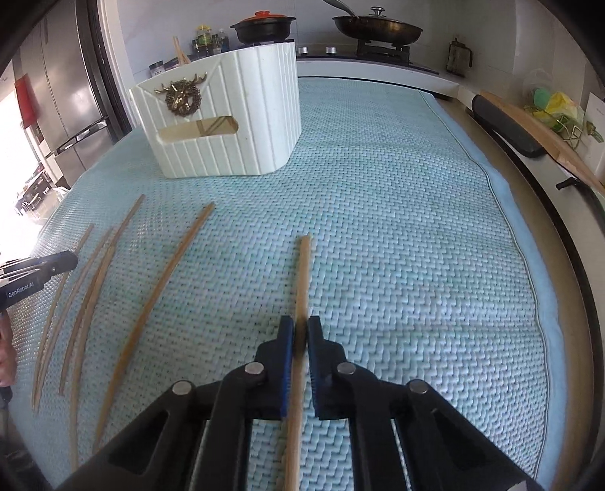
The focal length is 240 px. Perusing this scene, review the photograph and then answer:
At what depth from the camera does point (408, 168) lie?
8.58 inches

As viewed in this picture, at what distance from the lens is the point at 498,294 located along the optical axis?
0.12 metres

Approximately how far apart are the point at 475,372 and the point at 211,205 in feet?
0.77

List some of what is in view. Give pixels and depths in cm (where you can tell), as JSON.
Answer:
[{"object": "cutting board", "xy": [538, 134]}, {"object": "separate chopstick", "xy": [302, 271], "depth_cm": 14.7}, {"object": "pot", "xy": [262, 27]}, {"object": "pan", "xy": [378, 25]}, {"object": "holder", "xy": [226, 123], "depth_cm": 18.0}]

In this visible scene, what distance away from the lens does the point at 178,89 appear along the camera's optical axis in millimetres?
147

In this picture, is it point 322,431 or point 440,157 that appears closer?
point 322,431

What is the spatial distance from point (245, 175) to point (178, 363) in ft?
0.59

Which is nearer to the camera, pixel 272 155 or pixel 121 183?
pixel 272 155

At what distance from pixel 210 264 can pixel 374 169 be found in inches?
6.85

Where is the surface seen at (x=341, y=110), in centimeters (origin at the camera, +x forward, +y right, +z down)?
(33.6, 6.5, -22.3)

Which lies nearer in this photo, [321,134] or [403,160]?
[403,160]

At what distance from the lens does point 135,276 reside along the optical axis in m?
0.15

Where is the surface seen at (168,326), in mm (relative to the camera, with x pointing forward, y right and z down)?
(127, -87, 51)

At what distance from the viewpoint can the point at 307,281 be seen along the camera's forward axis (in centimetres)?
14.3

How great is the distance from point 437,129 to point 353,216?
0.895 ft

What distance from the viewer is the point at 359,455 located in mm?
37

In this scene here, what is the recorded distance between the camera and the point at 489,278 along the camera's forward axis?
0.13m

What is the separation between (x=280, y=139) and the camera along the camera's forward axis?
7.97 inches
